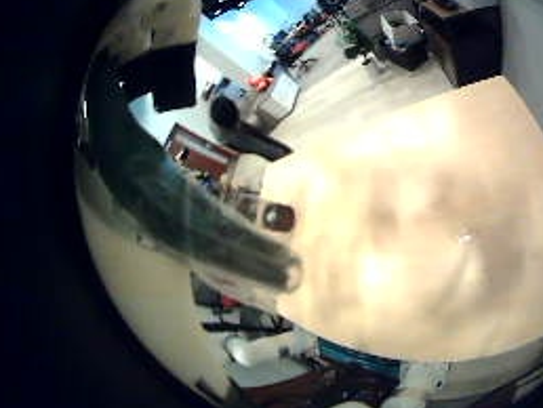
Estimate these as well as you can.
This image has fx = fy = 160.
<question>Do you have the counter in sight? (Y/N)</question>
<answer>Y</answer>
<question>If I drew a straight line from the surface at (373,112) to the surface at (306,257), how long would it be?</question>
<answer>1.439 metres</answer>
